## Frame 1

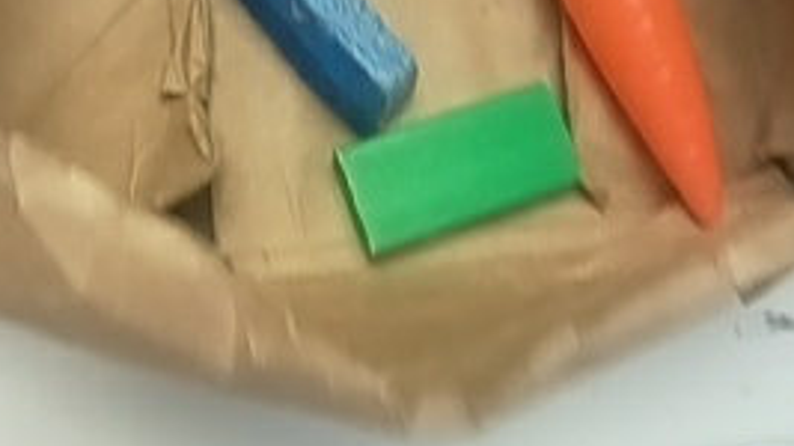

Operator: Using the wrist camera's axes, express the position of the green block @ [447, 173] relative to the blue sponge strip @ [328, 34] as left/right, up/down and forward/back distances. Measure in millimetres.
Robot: right by 32 millimetres, down by 35 millimetres, forward by 11 millimetres
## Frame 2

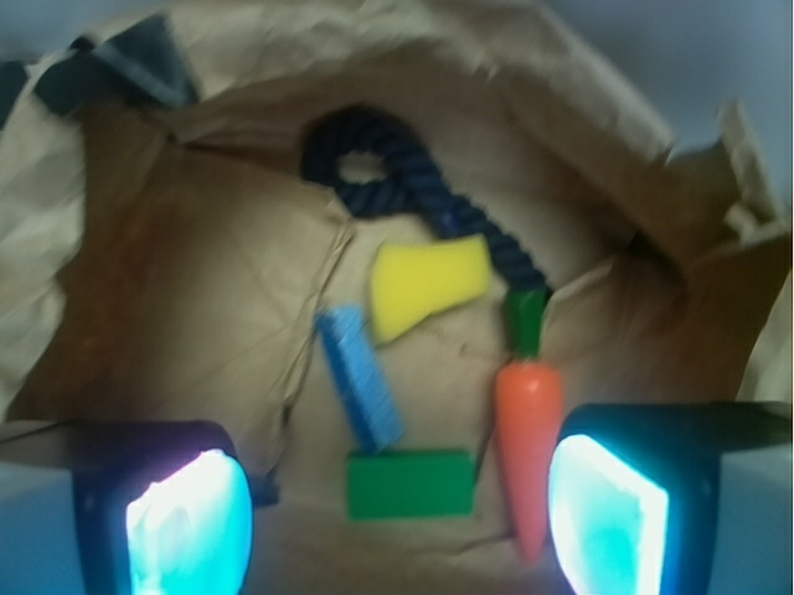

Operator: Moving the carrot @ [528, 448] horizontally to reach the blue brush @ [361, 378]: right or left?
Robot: left
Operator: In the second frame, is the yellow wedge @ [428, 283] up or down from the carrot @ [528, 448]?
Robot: up
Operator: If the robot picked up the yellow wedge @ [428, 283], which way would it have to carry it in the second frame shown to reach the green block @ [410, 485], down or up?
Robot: down
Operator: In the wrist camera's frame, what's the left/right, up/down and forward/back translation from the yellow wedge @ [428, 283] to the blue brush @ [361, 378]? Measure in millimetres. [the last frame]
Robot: left by 29 millimetres, down by 42 millimetres, forward by 1 millimetre
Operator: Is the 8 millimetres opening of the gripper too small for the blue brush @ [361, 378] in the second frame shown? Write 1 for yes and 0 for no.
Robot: 1
